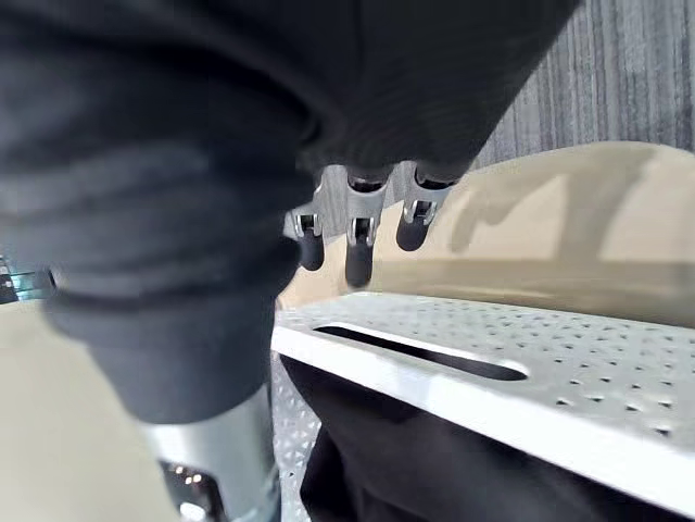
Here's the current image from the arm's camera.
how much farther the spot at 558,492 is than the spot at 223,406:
5.3 cm.
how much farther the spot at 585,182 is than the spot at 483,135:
9.0 cm.
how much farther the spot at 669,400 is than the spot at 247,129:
5.0 cm.
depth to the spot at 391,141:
8.1 cm.
